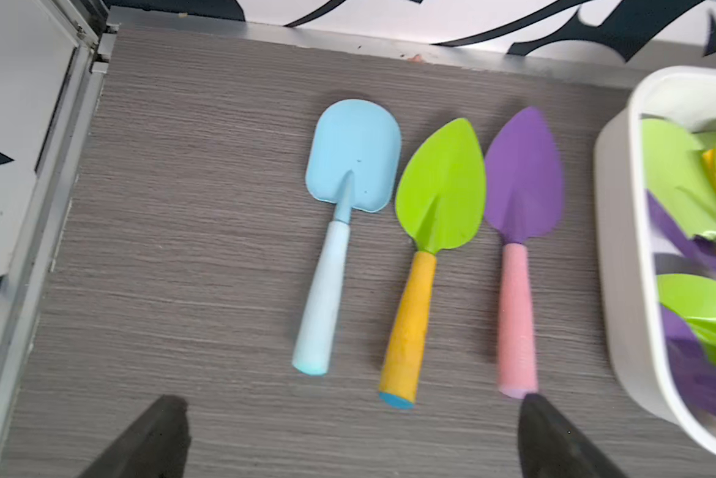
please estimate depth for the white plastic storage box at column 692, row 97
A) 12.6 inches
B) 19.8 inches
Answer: A) 12.6 inches
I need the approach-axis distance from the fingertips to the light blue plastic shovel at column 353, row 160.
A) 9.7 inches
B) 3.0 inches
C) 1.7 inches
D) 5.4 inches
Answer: A) 9.7 inches
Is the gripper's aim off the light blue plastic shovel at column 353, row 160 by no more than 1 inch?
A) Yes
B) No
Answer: B) No
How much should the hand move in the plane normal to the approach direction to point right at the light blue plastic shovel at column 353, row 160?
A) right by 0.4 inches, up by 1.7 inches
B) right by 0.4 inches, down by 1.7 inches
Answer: B) right by 0.4 inches, down by 1.7 inches
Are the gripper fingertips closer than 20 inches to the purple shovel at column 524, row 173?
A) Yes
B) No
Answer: A) Yes
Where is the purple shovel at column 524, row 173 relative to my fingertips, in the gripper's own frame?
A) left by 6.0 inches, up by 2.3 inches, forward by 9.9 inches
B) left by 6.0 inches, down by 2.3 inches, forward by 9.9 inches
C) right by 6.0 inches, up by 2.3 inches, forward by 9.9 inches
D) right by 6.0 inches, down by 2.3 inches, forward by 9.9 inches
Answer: D) right by 6.0 inches, down by 2.3 inches, forward by 9.9 inches
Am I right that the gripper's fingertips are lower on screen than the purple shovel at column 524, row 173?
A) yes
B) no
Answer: A) yes
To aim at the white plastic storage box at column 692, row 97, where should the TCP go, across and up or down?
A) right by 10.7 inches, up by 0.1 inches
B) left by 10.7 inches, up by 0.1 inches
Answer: A) right by 10.7 inches, up by 0.1 inches
